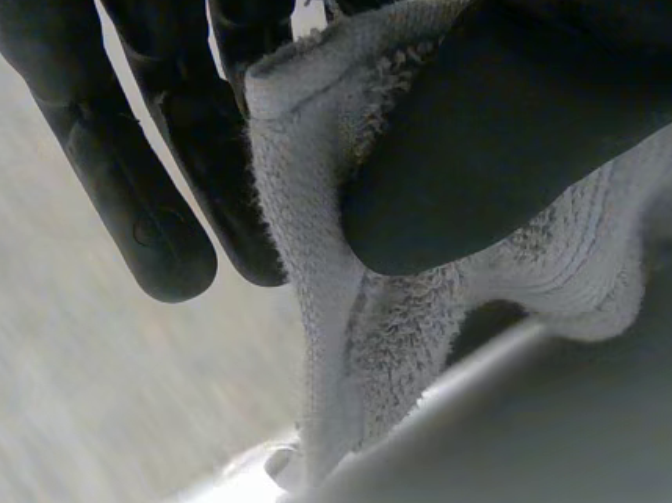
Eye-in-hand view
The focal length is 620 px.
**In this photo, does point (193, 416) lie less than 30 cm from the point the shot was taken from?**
nope

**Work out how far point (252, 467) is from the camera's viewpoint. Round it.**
53 cm

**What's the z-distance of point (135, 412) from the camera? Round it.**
53 cm

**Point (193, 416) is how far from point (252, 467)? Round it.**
7 cm

